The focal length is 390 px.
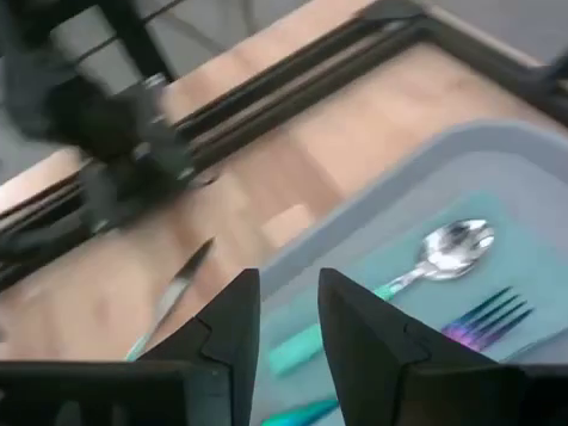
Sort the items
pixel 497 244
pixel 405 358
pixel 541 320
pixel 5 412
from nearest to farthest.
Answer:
pixel 5 412
pixel 405 358
pixel 541 320
pixel 497 244

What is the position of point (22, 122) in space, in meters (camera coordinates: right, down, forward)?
(-0.220, -0.076, 0.308)

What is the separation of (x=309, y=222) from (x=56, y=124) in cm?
23.7

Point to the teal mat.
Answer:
(538,296)

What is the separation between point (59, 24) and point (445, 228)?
1.224 feet

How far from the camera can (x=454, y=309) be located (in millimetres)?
297

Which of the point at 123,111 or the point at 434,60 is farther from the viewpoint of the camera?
the point at 434,60

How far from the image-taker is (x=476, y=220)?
1.076 ft

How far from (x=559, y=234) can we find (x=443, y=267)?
3.48 inches

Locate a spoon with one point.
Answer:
(440, 257)

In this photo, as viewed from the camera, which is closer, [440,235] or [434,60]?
[440,235]

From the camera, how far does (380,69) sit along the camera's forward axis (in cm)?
45.0

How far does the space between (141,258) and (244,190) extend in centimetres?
12.7

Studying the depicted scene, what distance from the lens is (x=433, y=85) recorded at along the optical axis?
1.377ft

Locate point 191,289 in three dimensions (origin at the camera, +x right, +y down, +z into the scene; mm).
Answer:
(-87, 71, 357)

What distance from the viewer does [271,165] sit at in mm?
415

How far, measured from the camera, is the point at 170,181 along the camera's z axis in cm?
41.7

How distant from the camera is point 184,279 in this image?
1.196 feet

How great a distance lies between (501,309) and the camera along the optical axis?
0.289m
